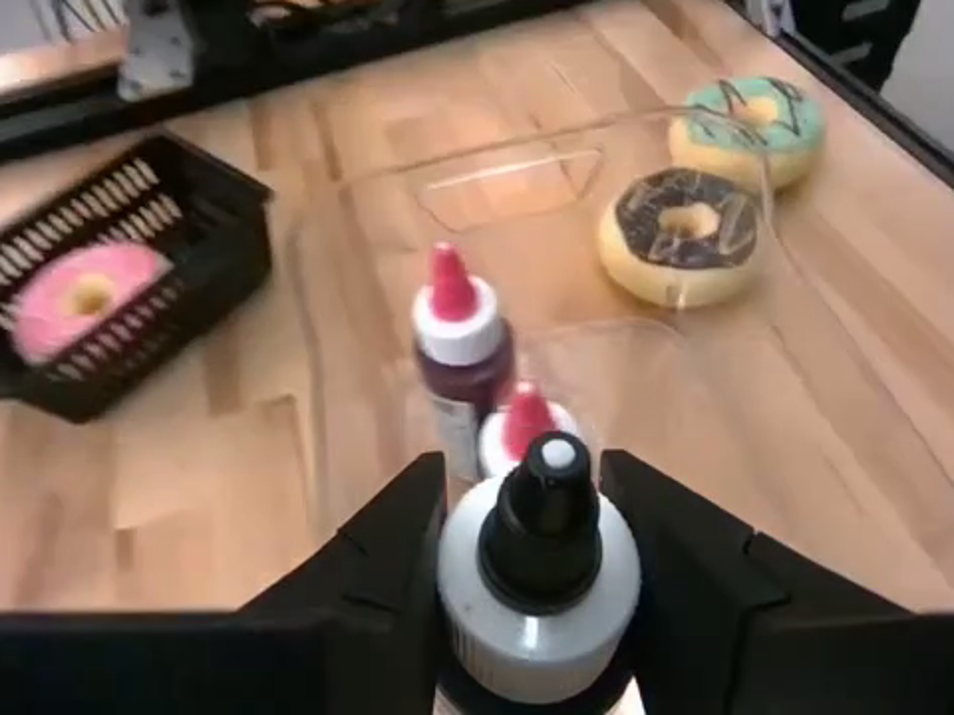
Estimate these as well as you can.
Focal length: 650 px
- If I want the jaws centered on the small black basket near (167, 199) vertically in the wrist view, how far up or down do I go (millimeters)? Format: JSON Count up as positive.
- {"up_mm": 17}
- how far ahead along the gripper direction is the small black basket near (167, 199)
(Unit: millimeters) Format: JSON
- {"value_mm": 298}
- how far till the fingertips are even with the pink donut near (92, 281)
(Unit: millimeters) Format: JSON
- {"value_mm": 231}
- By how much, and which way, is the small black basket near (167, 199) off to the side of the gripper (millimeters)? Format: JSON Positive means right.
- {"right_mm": -194}
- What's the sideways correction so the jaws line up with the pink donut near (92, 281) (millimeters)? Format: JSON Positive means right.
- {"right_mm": -209}
